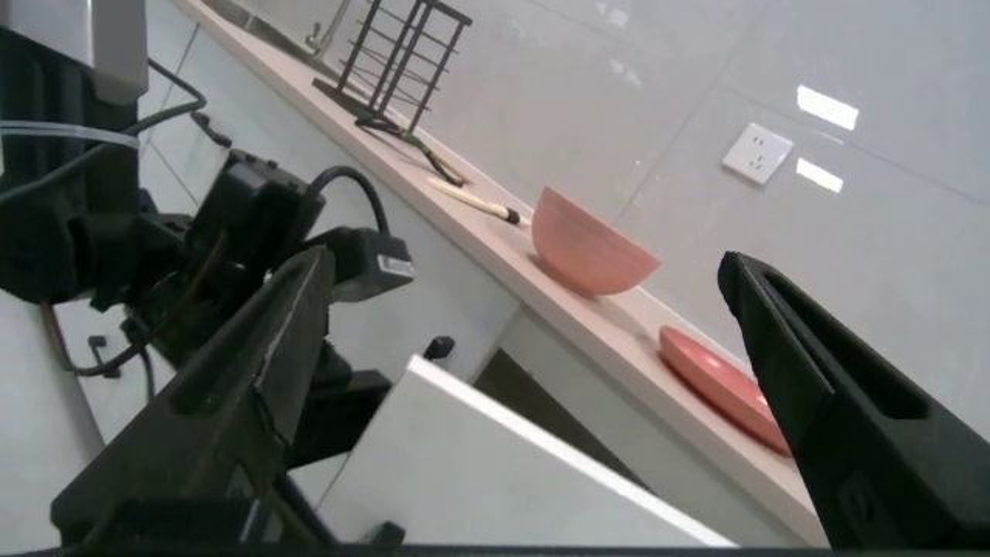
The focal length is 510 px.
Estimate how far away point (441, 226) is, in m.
0.478
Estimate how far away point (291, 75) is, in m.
0.747
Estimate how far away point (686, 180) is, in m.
0.932
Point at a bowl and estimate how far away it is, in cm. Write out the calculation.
Location: (593, 260)
Endpoints: (532, 220), (633, 286)
Apparent span = √((633 - 532)² + (286 - 220)²) = 121 px
Physical span ≈ 12.0 cm
Depth = focal length · physical span / apparent span = 510 · 12.0 / 121 = 50.6 cm
